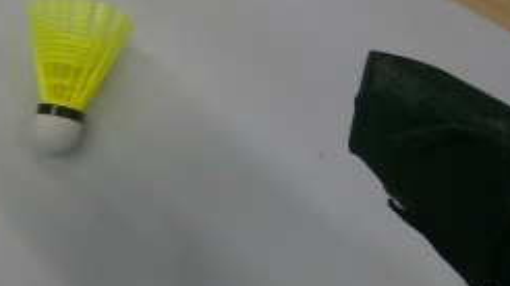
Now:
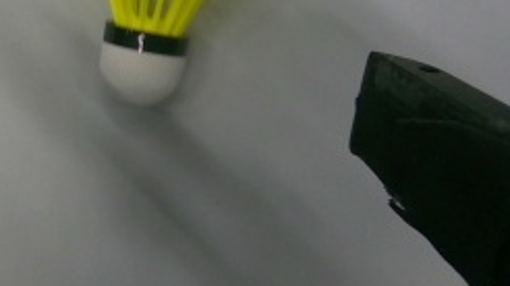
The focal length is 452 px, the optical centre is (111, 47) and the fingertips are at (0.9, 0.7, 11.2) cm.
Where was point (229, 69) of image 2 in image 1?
[110, 138]
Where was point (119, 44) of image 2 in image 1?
[44, 113]
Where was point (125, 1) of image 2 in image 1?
[49, 90]
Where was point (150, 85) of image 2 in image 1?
[61, 135]
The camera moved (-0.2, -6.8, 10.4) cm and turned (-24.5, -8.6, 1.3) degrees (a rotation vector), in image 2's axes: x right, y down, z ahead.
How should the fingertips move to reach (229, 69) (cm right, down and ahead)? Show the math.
Match in image 1: (110, 138)
Lens distortion: small
Corrected for the turn = (110, 138) rotated by (24.5, 8.6, -1.3) degrees = (179, -60)
Disparity in y = -60 - 69 = -129 px
Pixels from centre = -60 - 47 = -107 px
Depth = (focal length · move down - pixels from centre · move ahead) / disparity = (452 · (-6.8) - (-107) · 10.4) / (-129) = (-3073.6 - (-1112.8)) / (-129) = -1960.8 / (-129) = 15.2 cm
Right of the camera = (x - centre x) · depth / focal length = (229 - 111) · 15.2 / 452 = 4.0 cm
Down from the camera = (y - centre y) · depth / focal length = (69 - 47) · 15.2 / 452 = 0.7 cm
From the fingertips = (right, down, depth) - fingertips = (4.0, 0.7, 15.2) - (0.9, 0.7, 11.2) = (3.1, 0.0, 4.0) cm
If I closed now, would that point be between the fingertips? no
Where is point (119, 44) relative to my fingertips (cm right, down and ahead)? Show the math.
Match in image 1: (44, 113)
Lens distortion: small
Corrected for the turn = (44, 113) rotated by (24.5, 8.6, -1.3) degrees = (112, -83)
Disparity in y = -83 - 44 = -127 px
Pixels from centre = -83 - 47 = -130 px
Depth = (focal length · move down - pixels from centre · move ahead) / disparity = (452 · (-6.8) - (-130) · 10.4) / (-127) = (-3073.6 - (-1352)) / (-127) = -1721.6 / (-127) = 13.6 cm
Right of the camera = (x - centre x) · depth / focal length = (119 - 111) · 13.6 / 452 = 0.2 cm
Down from the camera = (y - centre y) · depth / focal length = (44 - 47) · 13.6 / 452 = -0.1 cm
From the fingertips = (right, down, depth) - fingertips = (0.2, -0.1, 13.6) - (0.9, 0.7, 11.2) = (-0.7, -0.8, 2.4) cm
If I closed now, would that point be between the fingertips? no
